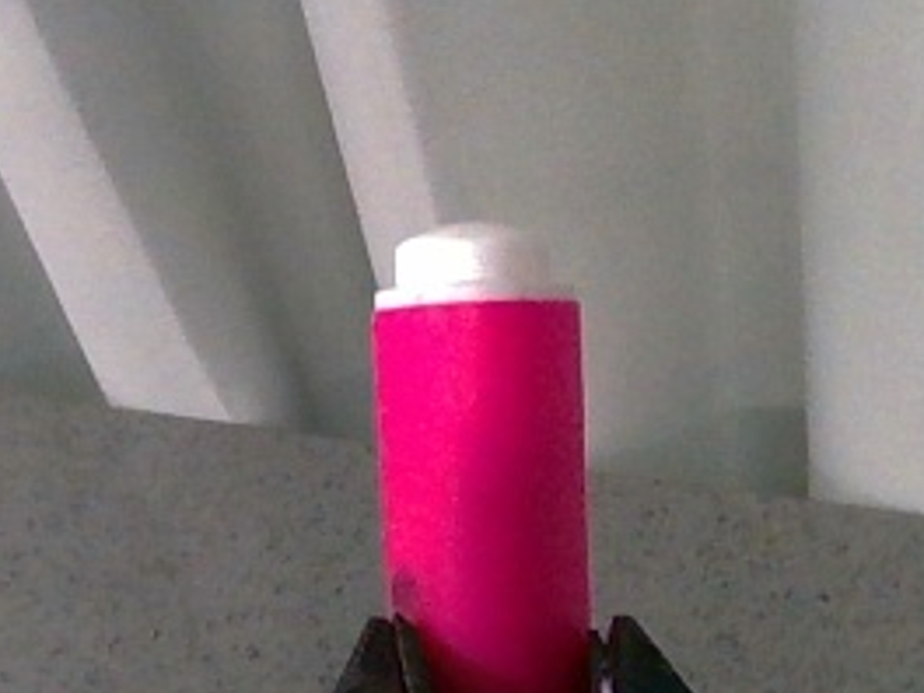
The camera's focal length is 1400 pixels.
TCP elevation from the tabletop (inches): 11
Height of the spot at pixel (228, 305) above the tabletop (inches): 2
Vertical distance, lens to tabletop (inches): 14
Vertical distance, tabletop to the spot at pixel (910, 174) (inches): 5
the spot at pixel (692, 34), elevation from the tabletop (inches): 6
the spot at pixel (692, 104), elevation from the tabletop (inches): 5
